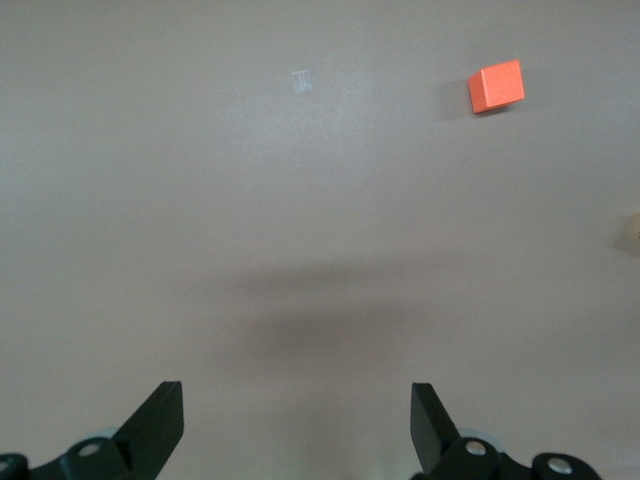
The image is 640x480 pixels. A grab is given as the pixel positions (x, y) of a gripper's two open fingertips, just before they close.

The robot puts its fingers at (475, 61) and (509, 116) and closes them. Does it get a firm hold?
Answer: Yes

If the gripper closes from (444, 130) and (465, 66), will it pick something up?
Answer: No

